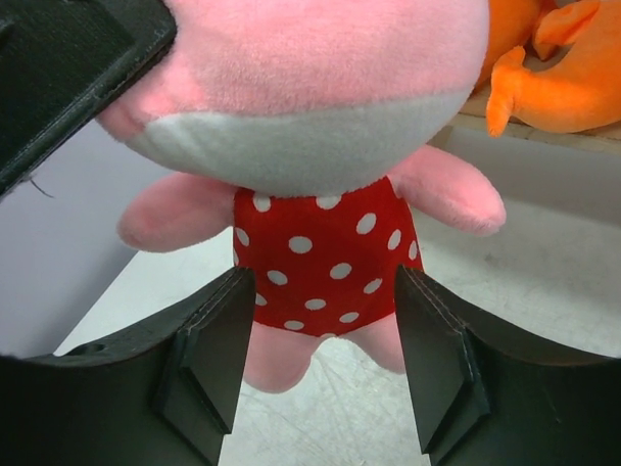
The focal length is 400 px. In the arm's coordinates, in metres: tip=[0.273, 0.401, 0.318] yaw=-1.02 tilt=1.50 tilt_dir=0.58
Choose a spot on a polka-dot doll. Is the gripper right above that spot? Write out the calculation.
Polka-dot doll: at (293, 105)
Where the gripper would land: (316, 269)
Gap right in the picture ≈ 0.016 m (measured in the arm's xy plane; from this camera angle, the point appears left of the landing spot)
Gap up in the picture ≈ 0.007 m
Picture right, in the arm's axes = (cos(yaw), sin(yaw)) = (cos(-1.02), sin(-1.02)) = (0.523, -0.852)
Picture up, in the arm's axes = (-sin(yaw), cos(yaw)) = (0.852, 0.523)
Move = gap right × picture right + gap up × picture up = 0.016 × (0.523, -0.852) + 0.007 × (0.852, 0.523) = (0.014, -0.010) m
Goal = tip + move = (0.273, 0.401) + (0.014, -0.010) = (0.287, 0.391) m
Distance to move = √(0.014² + (-0.010)²) = 0.017 m
Lined up (within 0.02 m)? 0.017 < 0.02, so yes
